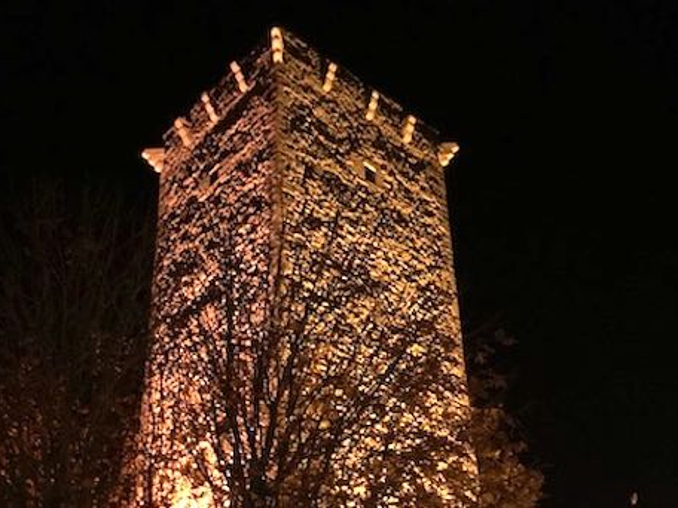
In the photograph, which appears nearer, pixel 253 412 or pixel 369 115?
pixel 253 412

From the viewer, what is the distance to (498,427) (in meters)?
11.8

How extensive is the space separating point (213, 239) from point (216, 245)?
0.54ft

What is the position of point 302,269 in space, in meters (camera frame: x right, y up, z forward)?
(-0.39, -0.17, 10.11)

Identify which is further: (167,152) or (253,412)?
(167,152)

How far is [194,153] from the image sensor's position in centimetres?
1256

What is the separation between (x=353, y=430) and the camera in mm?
9421

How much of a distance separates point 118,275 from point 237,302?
140 cm

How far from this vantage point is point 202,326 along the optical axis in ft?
33.2

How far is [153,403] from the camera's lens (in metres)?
10.5

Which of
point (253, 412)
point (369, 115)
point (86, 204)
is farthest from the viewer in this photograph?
point (369, 115)

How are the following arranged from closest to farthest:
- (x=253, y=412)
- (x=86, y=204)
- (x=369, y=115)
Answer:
(x=253, y=412) < (x=86, y=204) < (x=369, y=115)

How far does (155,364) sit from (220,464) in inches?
98.1

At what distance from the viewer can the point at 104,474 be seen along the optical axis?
9.10 meters

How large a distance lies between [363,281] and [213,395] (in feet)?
8.67

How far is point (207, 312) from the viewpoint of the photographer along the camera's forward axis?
10.5 meters

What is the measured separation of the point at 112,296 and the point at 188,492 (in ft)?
7.25

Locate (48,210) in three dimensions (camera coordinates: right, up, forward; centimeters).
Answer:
(-329, 50, 1049)

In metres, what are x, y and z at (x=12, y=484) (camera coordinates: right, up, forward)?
(-3.02, -2.14, 8.57)

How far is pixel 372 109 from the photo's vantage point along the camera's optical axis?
12624mm

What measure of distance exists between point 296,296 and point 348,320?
78 cm

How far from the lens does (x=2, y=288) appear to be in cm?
1000
